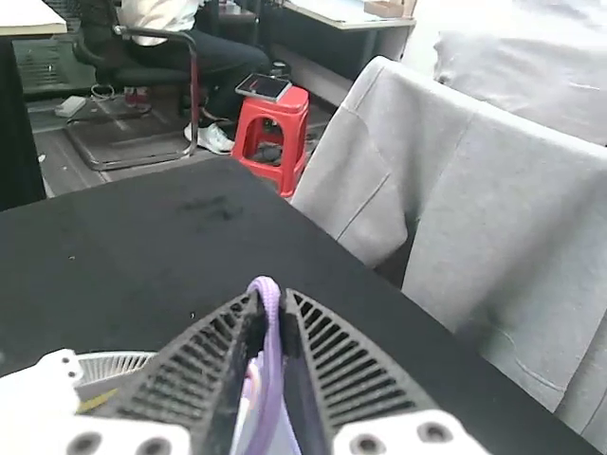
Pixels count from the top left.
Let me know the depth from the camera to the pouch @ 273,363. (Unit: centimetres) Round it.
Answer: approximately 13 cm
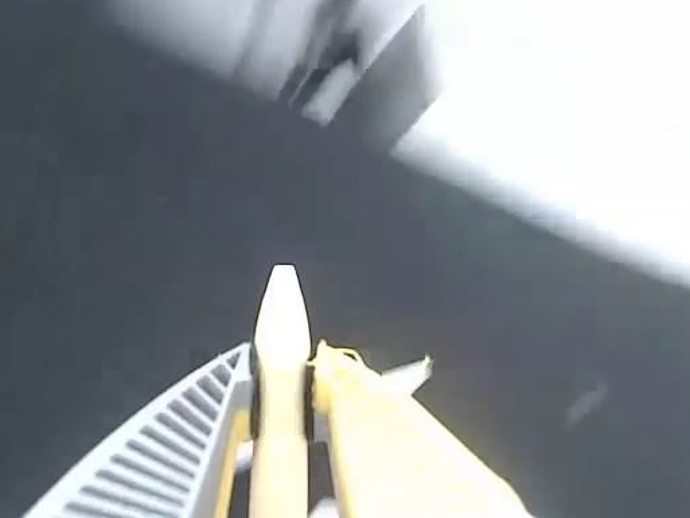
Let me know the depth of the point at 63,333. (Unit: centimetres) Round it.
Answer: approximately 26 cm
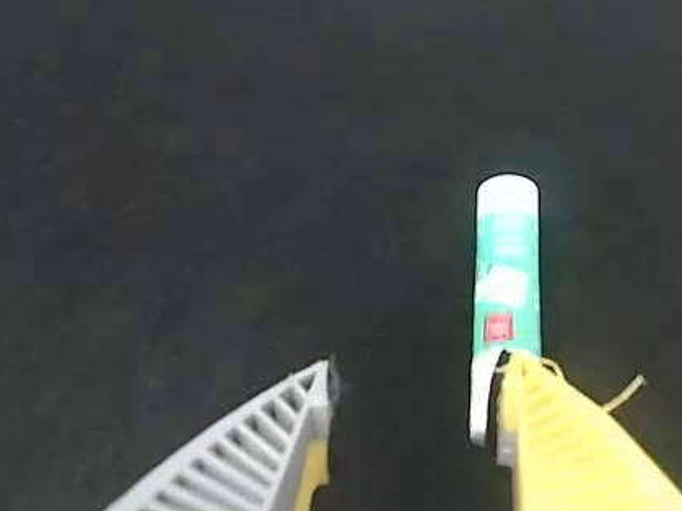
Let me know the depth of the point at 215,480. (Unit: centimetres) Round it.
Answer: approximately 10 cm
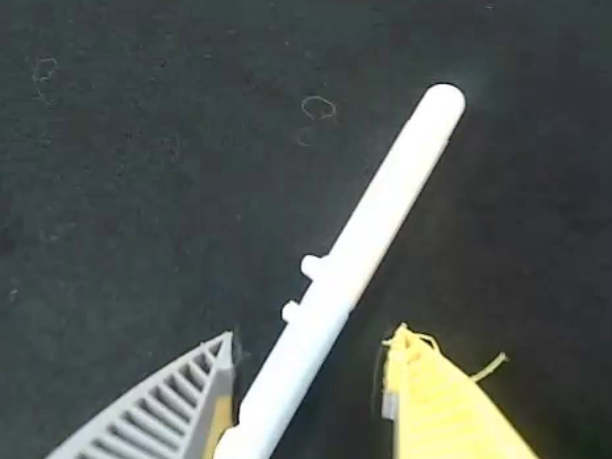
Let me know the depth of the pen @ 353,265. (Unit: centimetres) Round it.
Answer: approximately 18 cm
